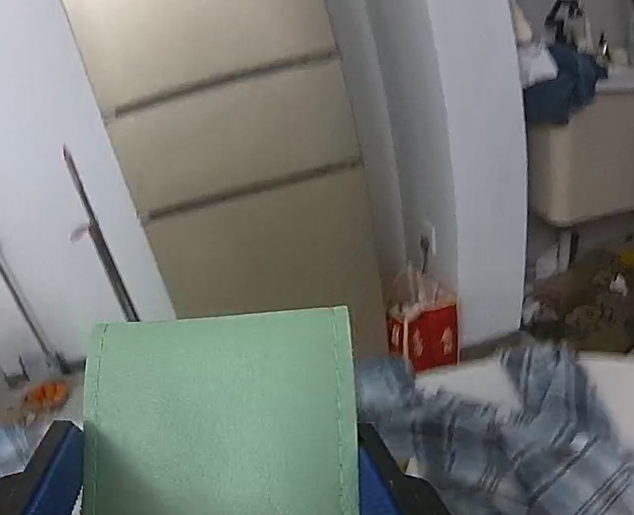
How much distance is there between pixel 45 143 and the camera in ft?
4.41

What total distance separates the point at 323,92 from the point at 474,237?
1.966ft

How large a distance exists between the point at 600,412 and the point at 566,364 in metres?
0.05

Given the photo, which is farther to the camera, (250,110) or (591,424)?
(250,110)

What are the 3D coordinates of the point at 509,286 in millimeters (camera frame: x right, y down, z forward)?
(599, 75, 1401)

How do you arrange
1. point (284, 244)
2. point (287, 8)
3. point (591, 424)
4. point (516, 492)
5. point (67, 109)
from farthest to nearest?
point (67, 109) → point (284, 244) → point (287, 8) → point (591, 424) → point (516, 492)

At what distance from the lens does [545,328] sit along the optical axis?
1.54 metres

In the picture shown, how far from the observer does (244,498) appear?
0.10 m

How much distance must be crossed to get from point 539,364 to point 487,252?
0.98 m

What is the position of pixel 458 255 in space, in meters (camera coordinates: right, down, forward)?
(0.398, -0.012, 1.314)

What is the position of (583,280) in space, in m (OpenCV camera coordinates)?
(1.092, 0.061, 1.739)

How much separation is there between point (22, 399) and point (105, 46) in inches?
56.28

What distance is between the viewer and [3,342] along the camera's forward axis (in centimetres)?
160.0

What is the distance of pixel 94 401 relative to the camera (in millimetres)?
106

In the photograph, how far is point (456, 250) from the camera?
1.32 meters

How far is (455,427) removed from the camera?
0.33 m

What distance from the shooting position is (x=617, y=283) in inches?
65.92

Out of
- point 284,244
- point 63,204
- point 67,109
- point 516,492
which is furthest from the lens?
point 63,204

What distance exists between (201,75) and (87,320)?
113.3 centimetres

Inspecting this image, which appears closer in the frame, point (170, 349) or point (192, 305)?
point (170, 349)

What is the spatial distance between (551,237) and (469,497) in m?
1.77

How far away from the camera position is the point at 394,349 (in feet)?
4.47
